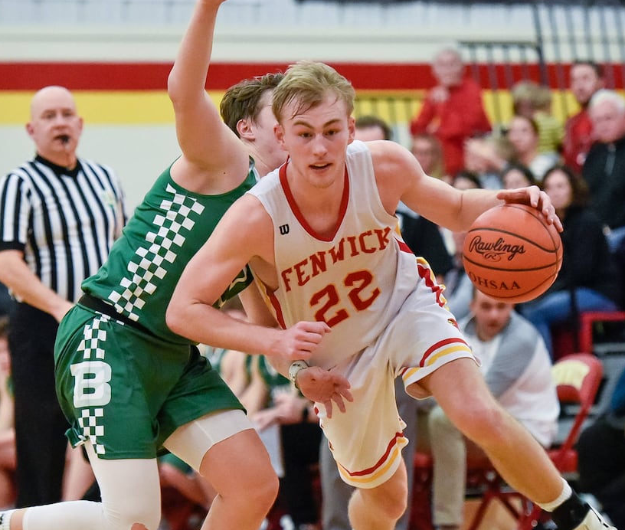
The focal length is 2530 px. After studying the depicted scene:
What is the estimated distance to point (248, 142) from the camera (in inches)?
310

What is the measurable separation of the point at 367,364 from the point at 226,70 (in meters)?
18.2

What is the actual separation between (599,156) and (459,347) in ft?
38.7

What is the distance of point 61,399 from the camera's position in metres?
7.68

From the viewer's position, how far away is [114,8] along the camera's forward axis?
2530 centimetres

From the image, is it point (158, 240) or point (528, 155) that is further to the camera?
point (528, 155)

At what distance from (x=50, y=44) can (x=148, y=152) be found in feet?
4.80

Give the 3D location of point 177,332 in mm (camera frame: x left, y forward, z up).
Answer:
(367, 6852, -182)

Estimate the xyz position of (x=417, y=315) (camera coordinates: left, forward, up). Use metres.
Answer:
(-0.31, 7.41, -0.15)

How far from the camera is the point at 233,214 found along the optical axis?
693 cm

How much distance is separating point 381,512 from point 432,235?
5224 mm

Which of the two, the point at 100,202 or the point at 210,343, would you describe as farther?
the point at 100,202

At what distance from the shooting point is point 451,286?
1539 centimetres

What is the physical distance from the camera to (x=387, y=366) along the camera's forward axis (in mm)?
7448

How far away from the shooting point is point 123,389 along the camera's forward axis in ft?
23.9

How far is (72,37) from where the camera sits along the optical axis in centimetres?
2521

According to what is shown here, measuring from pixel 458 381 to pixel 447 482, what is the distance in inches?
259

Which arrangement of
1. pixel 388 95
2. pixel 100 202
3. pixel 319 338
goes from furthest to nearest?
pixel 388 95 → pixel 100 202 → pixel 319 338

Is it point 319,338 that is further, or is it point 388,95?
point 388,95

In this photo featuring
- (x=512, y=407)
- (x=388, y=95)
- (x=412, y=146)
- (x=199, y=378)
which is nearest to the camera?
(x=199, y=378)

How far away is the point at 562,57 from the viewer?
1050 inches

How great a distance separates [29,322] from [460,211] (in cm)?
319

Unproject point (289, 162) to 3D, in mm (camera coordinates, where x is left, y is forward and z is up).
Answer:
(64, 7112, 288)
